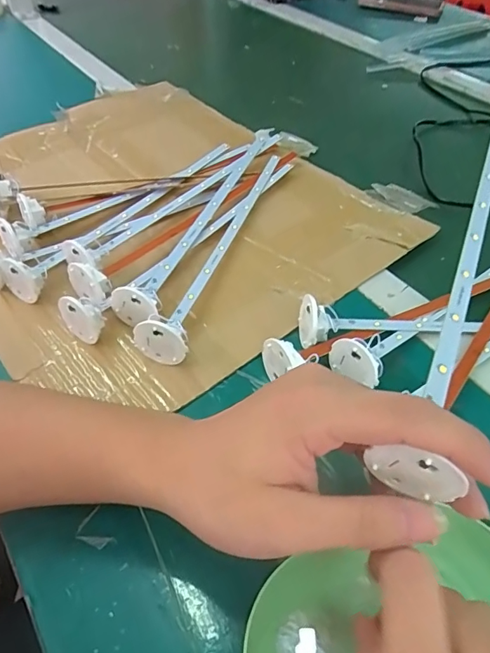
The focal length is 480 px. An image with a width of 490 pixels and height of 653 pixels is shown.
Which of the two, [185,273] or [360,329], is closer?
[360,329]

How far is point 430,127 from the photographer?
62.2 cm

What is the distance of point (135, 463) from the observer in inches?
8.31

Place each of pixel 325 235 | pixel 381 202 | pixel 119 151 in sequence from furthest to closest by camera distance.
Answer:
pixel 119 151, pixel 381 202, pixel 325 235

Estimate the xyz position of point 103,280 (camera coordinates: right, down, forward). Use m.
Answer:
(-0.109, -0.036, 0.368)

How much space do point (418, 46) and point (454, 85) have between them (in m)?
0.157

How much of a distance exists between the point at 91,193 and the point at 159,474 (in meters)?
0.345

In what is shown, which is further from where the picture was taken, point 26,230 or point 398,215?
point 398,215

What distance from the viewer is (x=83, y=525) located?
10.51 inches

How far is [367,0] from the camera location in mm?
1028

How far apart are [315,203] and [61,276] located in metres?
0.252

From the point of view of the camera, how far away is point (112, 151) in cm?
56.1

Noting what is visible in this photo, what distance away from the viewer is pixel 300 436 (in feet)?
0.594

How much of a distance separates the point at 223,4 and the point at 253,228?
3.092 ft

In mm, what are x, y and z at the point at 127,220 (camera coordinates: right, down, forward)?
(-109, -99, 446)

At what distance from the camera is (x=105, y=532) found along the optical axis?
0.266 m

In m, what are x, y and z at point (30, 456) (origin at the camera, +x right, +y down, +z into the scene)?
(-0.101, 0.062, 0.225)

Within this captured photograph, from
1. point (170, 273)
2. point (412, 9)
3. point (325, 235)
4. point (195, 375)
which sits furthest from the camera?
point (412, 9)

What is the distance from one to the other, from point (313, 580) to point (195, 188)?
36.8 centimetres

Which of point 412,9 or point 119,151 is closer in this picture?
point 119,151

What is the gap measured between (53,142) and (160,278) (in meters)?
0.293

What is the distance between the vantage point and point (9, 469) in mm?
227

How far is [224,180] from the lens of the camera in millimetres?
488
